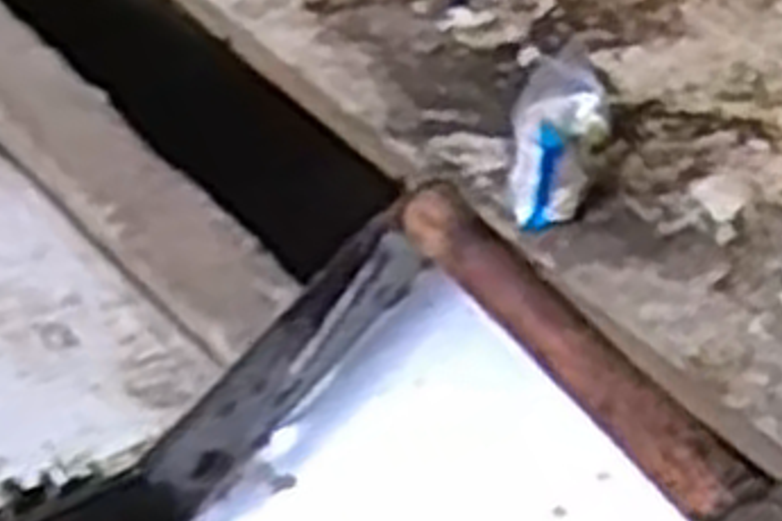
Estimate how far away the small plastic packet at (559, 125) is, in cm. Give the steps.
Edge pixels: (567, 45), (556, 224)
Real size ≈ 11.9 cm
Apparent size = √((567 - 556)² + (224 - 45)²) = 179 px
Focal length ≈ 1720 px
Distance = focal length · real size / apparent size = 1720 · 11.9 / 179 = 114.3 cm
